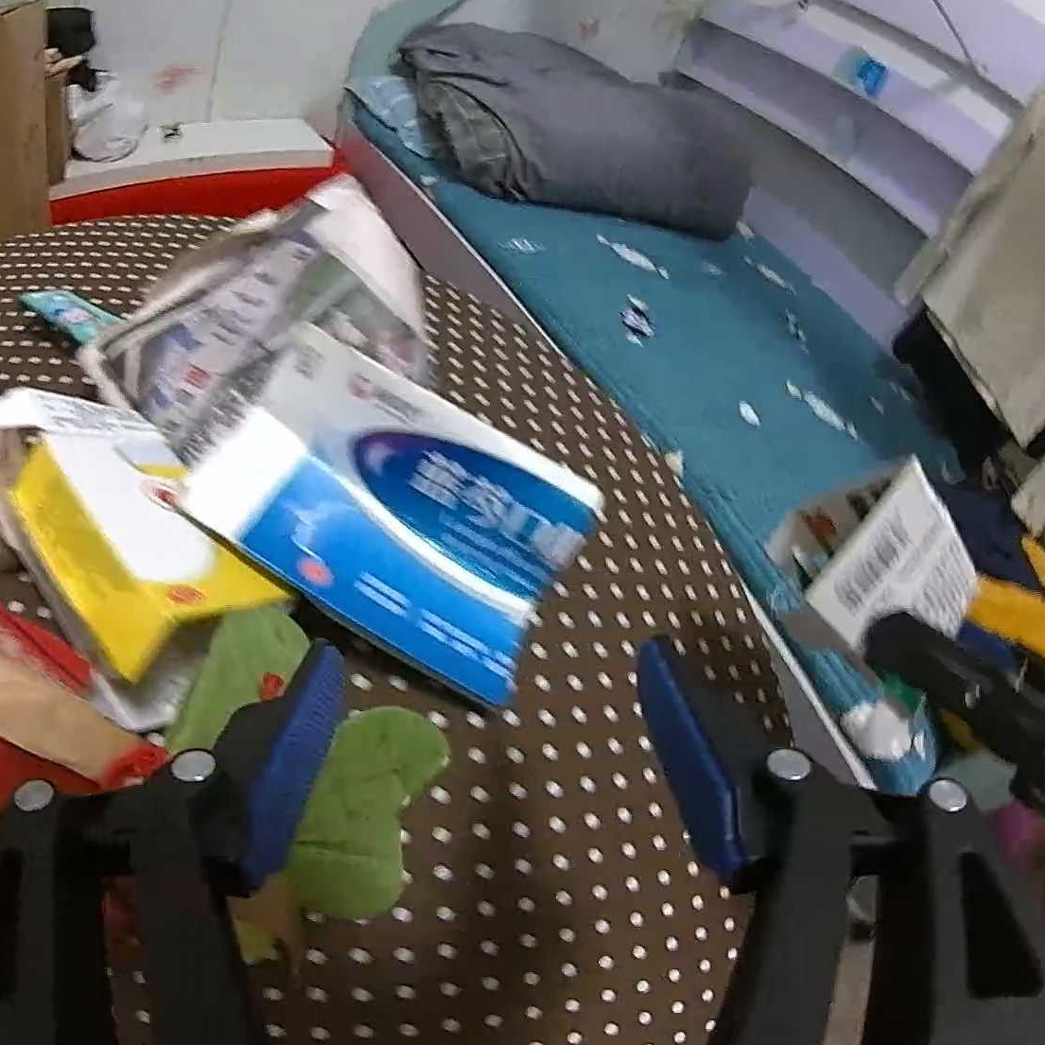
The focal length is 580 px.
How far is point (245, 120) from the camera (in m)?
1.209
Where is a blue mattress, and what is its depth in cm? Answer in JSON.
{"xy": [747, 338], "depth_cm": 106.4}
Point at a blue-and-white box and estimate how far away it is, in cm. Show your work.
Position in the image: (422, 525)
Edge pixels: (239, 424), (541, 596)
Span in the image = sqrt((541 - 239)^2 + (596 - 424)^2) = 348 px
Actual span: about 11.8 cm
Depth = focal length * actual span / span in the image = 580 * 11.8 / 348 = 19.7 cm
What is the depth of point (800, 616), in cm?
15.2
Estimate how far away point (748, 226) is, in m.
1.660
